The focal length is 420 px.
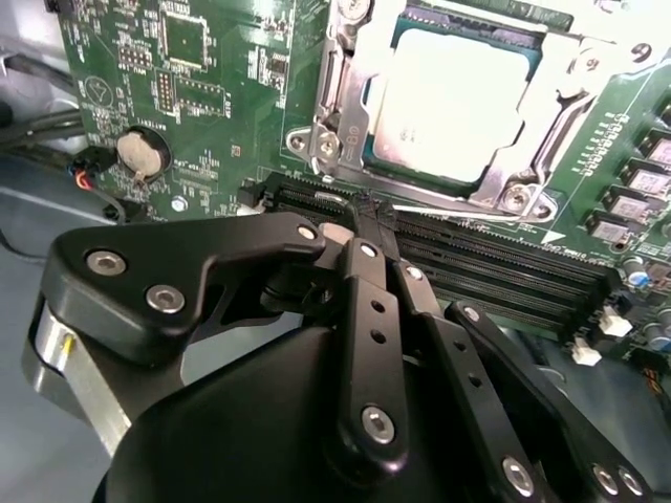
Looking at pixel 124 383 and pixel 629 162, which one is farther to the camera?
pixel 629 162

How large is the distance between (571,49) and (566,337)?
114 millimetres

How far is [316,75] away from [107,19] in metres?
0.078

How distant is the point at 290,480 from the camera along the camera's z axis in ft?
0.186

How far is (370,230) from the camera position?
136 mm

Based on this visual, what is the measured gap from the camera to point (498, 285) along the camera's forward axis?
0.576 feet

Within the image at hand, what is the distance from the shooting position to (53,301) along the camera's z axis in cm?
6.9

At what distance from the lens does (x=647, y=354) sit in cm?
18.0

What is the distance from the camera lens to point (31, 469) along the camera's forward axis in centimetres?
12.1

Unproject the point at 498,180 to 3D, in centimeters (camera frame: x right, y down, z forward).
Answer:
(5.6, -2.3, 14.2)

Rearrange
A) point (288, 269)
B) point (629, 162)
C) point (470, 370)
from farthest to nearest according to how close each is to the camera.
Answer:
point (629, 162) → point (288, 269) → point (470, 370)

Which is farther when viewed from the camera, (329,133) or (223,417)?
(329,133)

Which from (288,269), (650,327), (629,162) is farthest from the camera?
(650,327)

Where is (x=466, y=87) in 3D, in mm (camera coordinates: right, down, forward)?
(40, -49, 125)

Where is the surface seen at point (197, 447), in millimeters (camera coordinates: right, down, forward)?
(-18, 26, 55)

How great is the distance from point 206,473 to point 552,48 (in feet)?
0.428

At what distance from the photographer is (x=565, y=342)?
173mm

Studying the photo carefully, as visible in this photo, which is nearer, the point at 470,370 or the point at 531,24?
the point at 470,370

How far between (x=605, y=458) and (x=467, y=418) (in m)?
0.035

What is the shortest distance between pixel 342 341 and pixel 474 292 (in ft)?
0.388

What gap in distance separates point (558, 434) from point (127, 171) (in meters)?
0.189

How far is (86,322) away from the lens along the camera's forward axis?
6.8 centimetres

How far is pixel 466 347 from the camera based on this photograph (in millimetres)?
94
